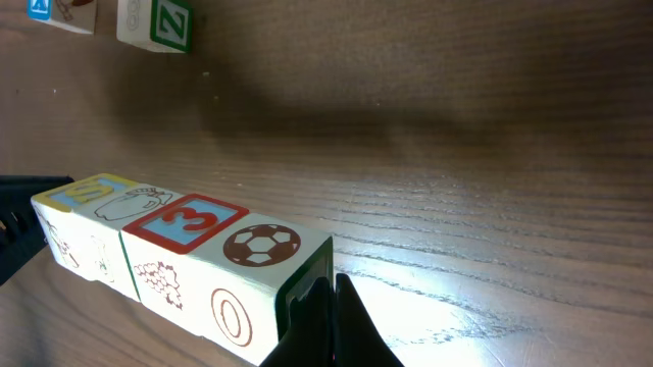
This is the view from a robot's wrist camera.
Is it the football block or the point at [581, 163] that's closer to the camera? Reply in plain English.
That's the football block.
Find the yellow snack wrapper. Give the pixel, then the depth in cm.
This image doesn't seem to have a yellow snack wrapper in it.
